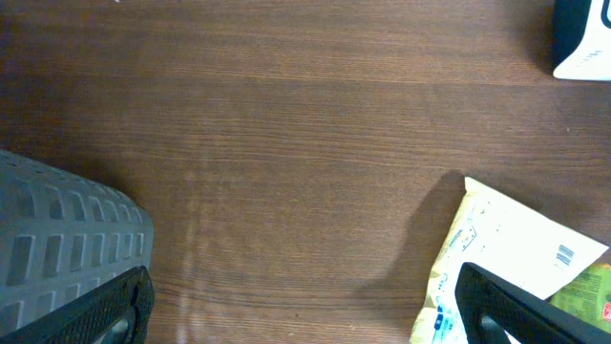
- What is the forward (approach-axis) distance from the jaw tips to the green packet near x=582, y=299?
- 135 millimeters
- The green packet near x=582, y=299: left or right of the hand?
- right
